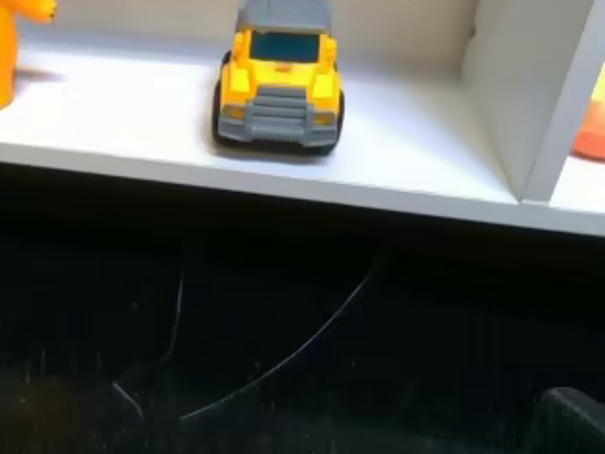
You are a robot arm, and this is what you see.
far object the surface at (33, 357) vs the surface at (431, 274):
surface at (431, 274)
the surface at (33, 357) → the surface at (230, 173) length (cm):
13.6
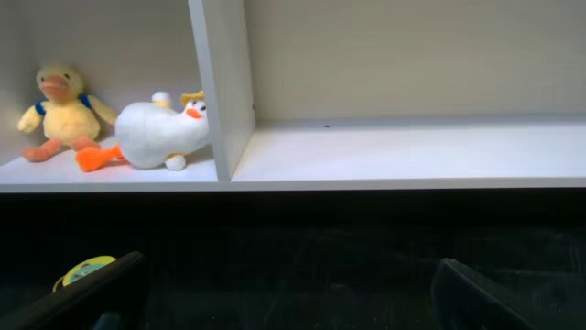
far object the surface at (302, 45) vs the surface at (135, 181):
surface at (302, 45)
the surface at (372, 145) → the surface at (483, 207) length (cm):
16.2
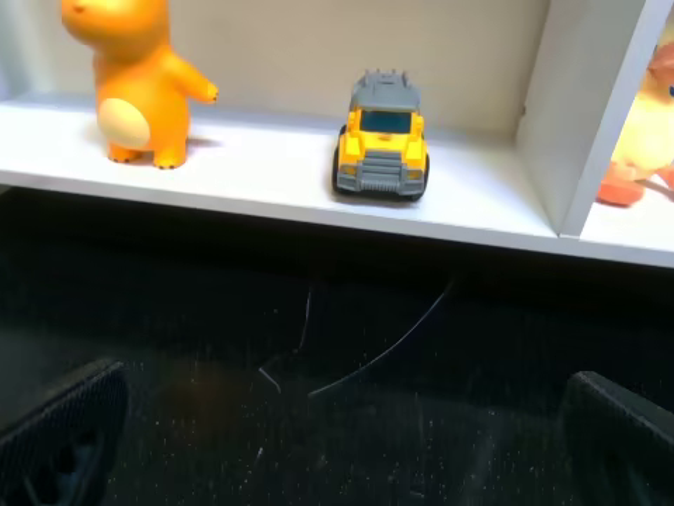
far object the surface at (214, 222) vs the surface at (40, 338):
surface at (214, 222)
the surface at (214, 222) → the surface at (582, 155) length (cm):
32.5
